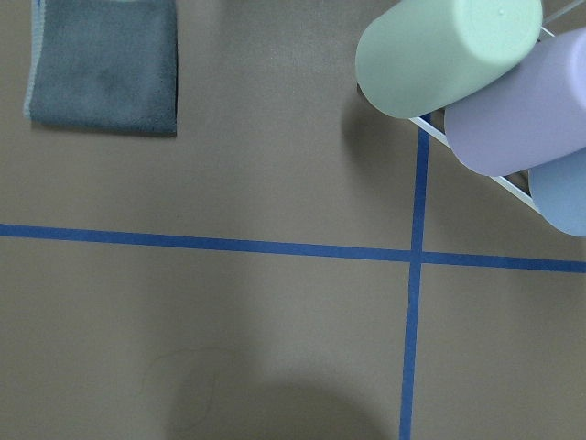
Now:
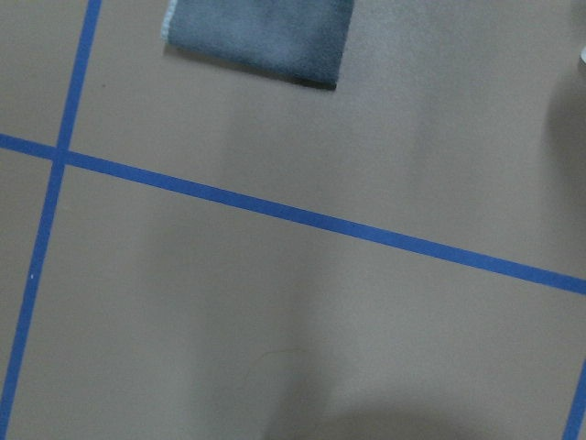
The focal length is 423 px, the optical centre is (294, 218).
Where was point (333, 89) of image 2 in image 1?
[174, 136]
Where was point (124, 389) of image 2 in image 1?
[40, 417]
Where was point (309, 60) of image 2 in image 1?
[149, 118]
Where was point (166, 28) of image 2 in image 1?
[27, 110]
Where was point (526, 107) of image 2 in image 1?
[324, 127]
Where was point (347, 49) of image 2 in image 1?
[179, 104]
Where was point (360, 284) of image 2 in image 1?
[223, 287]
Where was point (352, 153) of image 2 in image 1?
[198, 184]
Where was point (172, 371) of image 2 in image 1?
[79, 392]
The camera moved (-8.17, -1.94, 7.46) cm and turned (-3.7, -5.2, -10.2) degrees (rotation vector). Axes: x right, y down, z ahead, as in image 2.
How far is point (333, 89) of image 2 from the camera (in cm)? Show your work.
Same point in image 1: (174, 136)
Lens distortion: small
Corrected for the turn = (174, 136) rotated by (3.7, 5.2, 10.2) degrees = (231, 93)
Parallax in x = 231 − 333 = -102 px
Pixels from centre = 231 − 294 = -63 px
Depth = (focal length × move right − pixels from centre × move ahead) / parallax = (423 × (-8.17) − (-63) × 7.46) / (-102) = (-3455.91 − (-469.98)) / (-102) = -2985.93 / (-102) = 29.3 cm
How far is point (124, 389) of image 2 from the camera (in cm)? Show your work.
Same point in image 1: (40, 417)
Lens distortion: small
Corrected for the turn = (40, 417) rotated by (3.7, 5.2, 10.2) degrees = (69, 335)
Parallax in x = 69 − 124 = -55 px
Pixels from centre = 69 − 294 = -225 px
Depth = (focal length × move right − pixels from centre × move ahead) / parallax = (423 × (-8.17) − (-225) × 7.46) / (-55) = (-3455.91 − (-1678.5)) / (-55) = -1777.41 / (-55) = 32.3 cm
